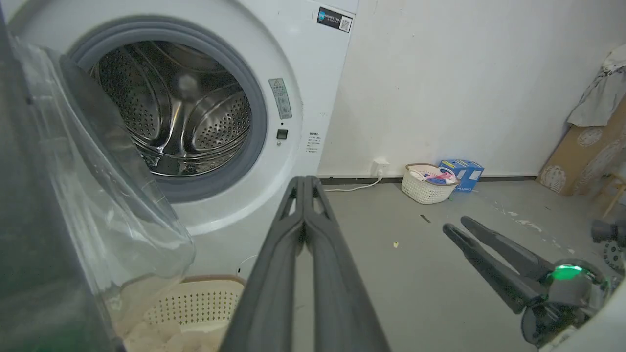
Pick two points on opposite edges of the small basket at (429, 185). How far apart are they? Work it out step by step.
Actual size ≈ 28.1 cm
Edges: (404, 172), (449, 196)
Apparent size = √((449 - 404)² + (196 - 172)²) = 51 px
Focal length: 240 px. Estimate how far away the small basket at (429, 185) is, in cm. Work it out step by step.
Depth = focal length × actual size / apparent size = 240 × 28.1 / 51 = 132.2 cm
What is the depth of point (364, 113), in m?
1.167
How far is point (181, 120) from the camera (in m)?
0.761
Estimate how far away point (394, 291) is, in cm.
79.7
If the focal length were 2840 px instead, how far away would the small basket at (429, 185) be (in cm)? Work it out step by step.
Depth = focal length × actual size / apparent size = 2840 × 28.1 / 51 = 1564.8 cm
